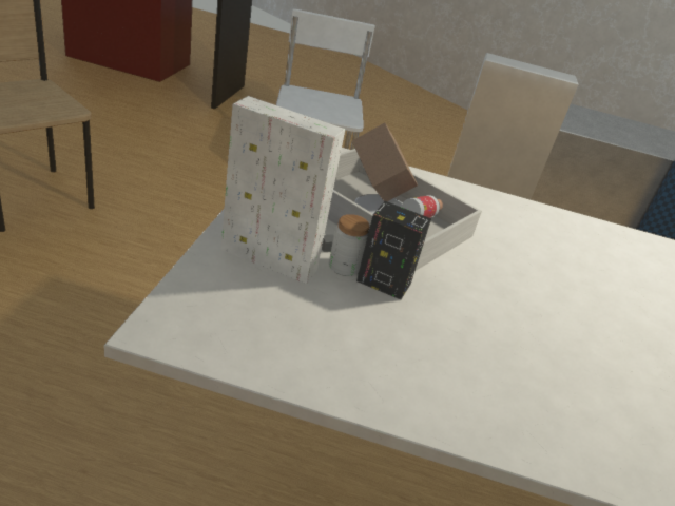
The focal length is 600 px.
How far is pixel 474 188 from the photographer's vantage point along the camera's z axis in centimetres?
168.5

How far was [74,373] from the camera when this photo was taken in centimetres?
197.3

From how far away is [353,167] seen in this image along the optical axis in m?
1.604

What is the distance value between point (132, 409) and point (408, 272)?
1.169 meters

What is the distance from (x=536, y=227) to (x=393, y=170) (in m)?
0.455

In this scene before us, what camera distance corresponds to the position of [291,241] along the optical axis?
1151 millimetres

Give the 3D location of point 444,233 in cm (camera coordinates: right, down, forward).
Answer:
(23.8, -4.3, 131.1)

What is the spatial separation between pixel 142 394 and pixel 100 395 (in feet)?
0.417

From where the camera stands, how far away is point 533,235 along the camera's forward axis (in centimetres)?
152.0

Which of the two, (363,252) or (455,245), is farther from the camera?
(455,245)

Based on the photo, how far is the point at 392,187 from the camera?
4.633 ft

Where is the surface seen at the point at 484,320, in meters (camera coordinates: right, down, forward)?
(0.297, 0.137, 1.194)

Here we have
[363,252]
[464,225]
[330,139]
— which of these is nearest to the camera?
[330,139]

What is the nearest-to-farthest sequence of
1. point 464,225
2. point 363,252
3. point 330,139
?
point 330,139
point 363,252
point 464,225

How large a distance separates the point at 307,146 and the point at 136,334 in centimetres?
42.9

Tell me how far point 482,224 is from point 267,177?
659 millimetres

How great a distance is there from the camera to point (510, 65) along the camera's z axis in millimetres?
2256

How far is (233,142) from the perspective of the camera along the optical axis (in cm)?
109.2

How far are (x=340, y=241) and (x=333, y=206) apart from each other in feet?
0.681

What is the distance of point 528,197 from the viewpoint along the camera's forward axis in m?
2.510

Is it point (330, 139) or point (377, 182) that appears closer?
point (330, 139)

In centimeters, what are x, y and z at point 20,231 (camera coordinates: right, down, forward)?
(-132.1, -9.1, 252.6)

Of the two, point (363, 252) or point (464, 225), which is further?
point (464, 225)
